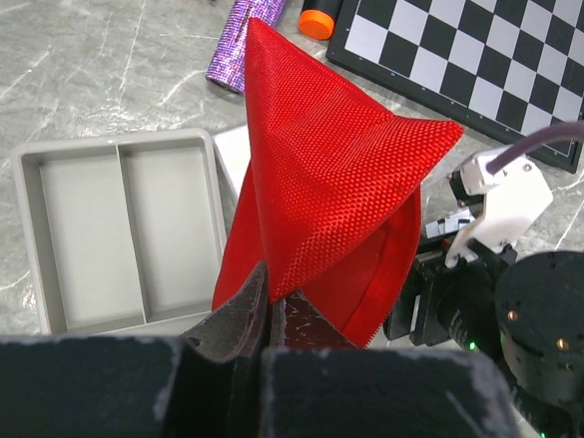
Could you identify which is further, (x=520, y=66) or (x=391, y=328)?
(x=520, y=66)

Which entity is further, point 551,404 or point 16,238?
point 16,238

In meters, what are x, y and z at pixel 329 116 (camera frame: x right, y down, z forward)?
(0.012, -0.032, 0.123)

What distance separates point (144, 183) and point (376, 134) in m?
0.269

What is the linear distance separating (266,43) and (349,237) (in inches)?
3.96

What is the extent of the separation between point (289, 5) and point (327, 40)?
48 mm

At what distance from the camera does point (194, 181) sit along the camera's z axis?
13.46 inches

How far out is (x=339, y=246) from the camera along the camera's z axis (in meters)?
0.101

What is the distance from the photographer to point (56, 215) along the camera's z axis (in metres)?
0.313

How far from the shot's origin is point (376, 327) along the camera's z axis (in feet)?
0.632

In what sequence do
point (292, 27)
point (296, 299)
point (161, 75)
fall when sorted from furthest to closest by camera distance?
point (292, 27), point (161, 75), point (296, 299)

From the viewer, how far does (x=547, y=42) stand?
0.428 meters

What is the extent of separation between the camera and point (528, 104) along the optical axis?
0.420 metres

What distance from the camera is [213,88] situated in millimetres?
350

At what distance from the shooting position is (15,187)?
0.307 m

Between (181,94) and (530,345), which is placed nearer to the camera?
(530,345)

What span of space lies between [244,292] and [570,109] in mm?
484

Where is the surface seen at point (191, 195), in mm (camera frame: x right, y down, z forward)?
(-88, -21, 341)

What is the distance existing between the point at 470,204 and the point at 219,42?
23.5 centimetres

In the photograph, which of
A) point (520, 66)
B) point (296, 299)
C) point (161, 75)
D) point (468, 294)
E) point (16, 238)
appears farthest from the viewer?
point (520, 66)

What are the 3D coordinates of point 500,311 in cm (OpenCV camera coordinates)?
(9.5, 4.2, 17.5)

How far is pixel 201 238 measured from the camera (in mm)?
342

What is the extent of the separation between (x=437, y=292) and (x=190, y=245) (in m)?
0.205
